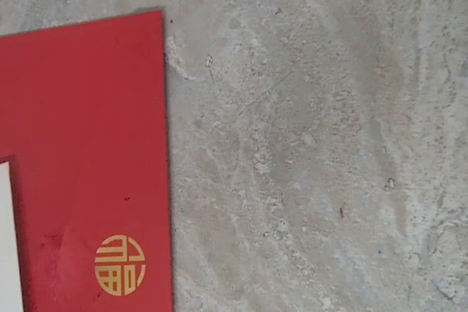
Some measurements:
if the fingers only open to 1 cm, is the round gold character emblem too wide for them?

yep

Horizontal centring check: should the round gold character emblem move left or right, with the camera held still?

right

